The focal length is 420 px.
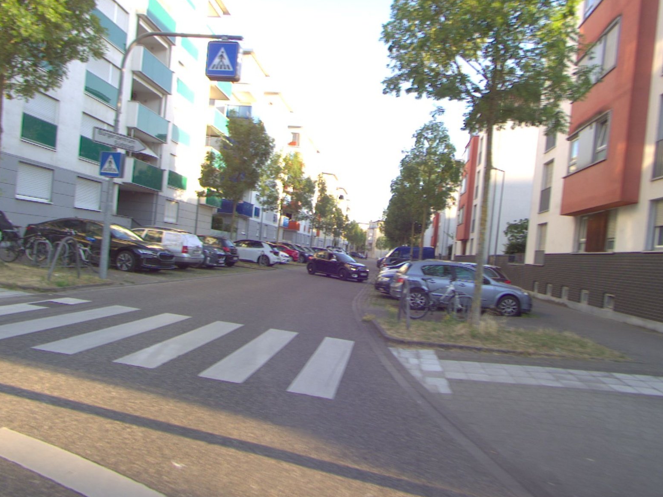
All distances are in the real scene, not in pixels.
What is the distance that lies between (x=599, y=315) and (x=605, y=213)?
3240mm

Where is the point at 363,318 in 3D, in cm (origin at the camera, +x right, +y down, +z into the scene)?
(75, 161, 993)

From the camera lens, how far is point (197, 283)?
1324cm

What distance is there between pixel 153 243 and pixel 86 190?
7.85 meters

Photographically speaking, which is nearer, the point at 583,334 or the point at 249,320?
the point at 249,320

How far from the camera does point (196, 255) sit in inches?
648

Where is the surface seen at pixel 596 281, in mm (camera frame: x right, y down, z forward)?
(8766, 1057, 13862)

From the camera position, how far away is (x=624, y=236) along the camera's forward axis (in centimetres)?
1254

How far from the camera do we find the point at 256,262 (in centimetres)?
2611

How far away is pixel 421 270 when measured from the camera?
12.5m

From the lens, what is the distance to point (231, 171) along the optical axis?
25229mm

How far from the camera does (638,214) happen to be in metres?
11.9

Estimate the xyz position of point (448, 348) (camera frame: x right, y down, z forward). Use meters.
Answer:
(1.97, 1.64, 7.08)

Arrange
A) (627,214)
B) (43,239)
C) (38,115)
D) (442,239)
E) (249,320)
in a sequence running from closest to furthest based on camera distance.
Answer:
(249,320), (43,239), (627,214), (38,115), (442,239)

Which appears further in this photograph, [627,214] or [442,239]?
[442,239]

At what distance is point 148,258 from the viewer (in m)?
13.3

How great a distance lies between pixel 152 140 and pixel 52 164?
25.3ft

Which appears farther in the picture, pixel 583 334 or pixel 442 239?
pixel 442 239

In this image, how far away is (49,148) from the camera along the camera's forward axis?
17720 mm

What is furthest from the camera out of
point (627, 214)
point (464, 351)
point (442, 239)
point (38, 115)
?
point (442, 239)

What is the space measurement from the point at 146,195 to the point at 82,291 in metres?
17.9

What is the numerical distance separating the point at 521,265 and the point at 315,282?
1078 cm

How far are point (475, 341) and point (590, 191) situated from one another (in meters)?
9.45
